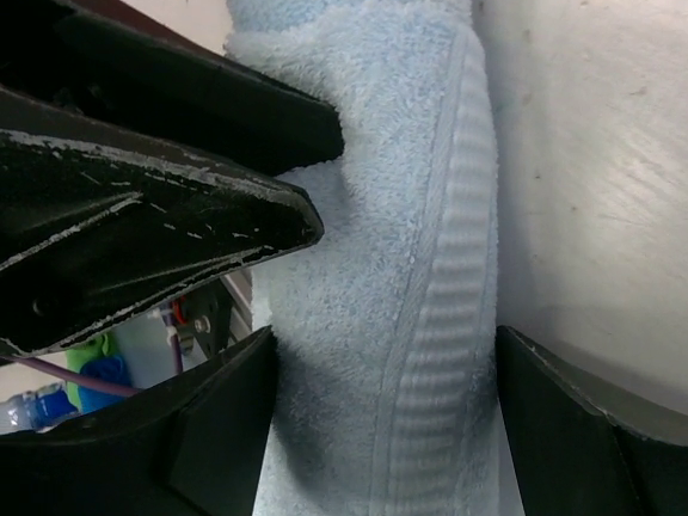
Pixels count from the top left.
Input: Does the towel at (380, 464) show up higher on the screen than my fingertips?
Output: no
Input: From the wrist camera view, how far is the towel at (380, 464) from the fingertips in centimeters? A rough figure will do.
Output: ~4 cm
